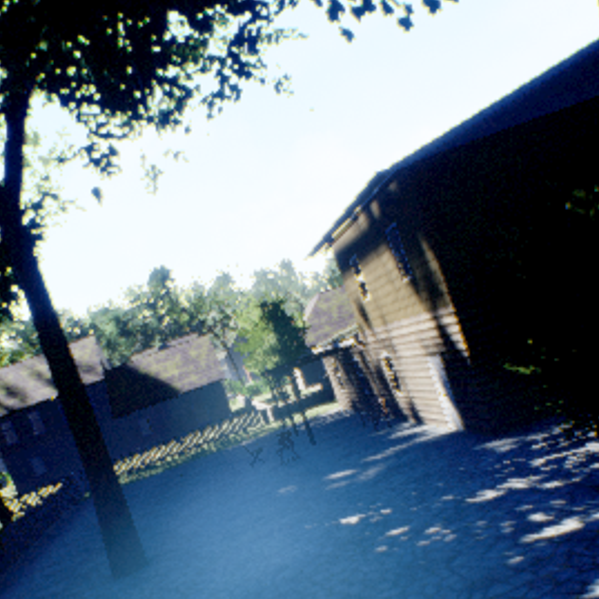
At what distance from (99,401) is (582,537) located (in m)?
55.9

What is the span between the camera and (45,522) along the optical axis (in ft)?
94.7

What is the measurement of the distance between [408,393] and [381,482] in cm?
737

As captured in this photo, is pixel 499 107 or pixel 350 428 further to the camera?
pixel 350 428

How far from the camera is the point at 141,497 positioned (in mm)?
29366

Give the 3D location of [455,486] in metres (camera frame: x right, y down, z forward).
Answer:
(3.22, 3.93, 14.46)

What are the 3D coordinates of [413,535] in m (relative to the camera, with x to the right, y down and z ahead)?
(2.01, 4.20, 12.13)

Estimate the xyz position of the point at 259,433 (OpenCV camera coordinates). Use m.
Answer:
(-2.26, 7.69, 39.36)

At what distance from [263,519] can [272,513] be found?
48 centimetres

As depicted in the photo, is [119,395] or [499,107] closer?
[499,107]

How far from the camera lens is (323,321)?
217ft

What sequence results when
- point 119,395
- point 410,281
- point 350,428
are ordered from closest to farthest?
point 410,281 → point 350,428 → point 119,395

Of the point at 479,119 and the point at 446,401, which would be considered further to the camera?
the point at 446,401

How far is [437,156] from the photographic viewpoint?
729 inches

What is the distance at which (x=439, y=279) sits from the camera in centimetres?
1841

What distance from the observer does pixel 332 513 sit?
51.1 ft

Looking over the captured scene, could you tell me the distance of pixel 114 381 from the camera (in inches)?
2544

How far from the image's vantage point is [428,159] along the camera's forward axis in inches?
728

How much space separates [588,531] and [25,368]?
6189 centimetres

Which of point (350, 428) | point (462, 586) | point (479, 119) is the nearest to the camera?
point (462, 586)

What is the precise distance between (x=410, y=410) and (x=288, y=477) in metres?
5.16

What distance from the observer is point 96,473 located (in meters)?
16.4

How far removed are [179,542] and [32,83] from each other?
12.0 metres
